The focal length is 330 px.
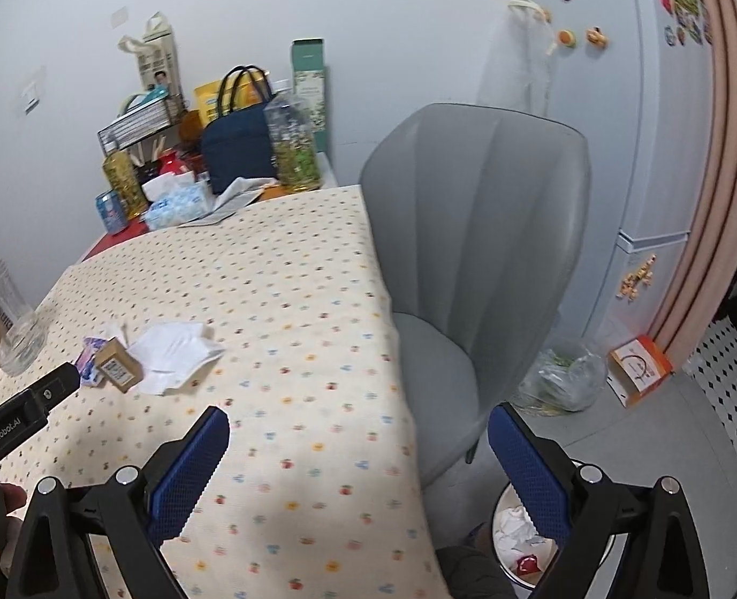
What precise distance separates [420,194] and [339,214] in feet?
0.663

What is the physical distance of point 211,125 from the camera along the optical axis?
59.0cm

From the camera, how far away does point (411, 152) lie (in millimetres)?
607

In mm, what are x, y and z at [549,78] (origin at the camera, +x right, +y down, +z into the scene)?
(536, -653, 694)

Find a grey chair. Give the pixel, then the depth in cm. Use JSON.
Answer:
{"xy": [474, 266], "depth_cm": 57.4}

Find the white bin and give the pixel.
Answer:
(517, 540)

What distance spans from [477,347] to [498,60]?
36.60 inches

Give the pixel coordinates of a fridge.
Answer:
(624, 105)

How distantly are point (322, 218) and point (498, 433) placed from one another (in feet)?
1.494

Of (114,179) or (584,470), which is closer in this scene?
(584,470)

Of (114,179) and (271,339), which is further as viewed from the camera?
(114,179)

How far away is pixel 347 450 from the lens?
8.27 inches

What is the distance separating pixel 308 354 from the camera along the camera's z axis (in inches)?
11.20

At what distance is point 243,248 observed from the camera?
0.454 meters

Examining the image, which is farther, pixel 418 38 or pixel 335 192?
pixel 418 38

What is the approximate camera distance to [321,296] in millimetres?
346

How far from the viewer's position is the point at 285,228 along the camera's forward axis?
0.488m

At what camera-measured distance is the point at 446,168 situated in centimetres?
57.5

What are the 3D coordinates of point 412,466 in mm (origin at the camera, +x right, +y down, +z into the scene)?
(32, 117, 210)

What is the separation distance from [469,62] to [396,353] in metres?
1.030
